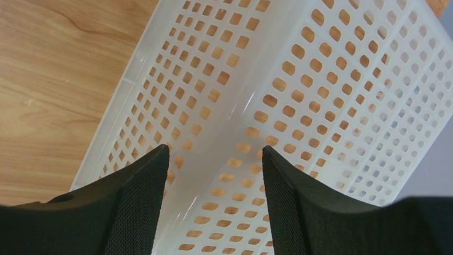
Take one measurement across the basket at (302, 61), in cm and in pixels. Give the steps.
Real size ~ 29.9 cm
Edge pixels: (103, 117), (449, 117)
Size in pixels = 449 - 103 = 346 px
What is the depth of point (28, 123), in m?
0.184
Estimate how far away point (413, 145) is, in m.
0.234
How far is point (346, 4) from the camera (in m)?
0.145
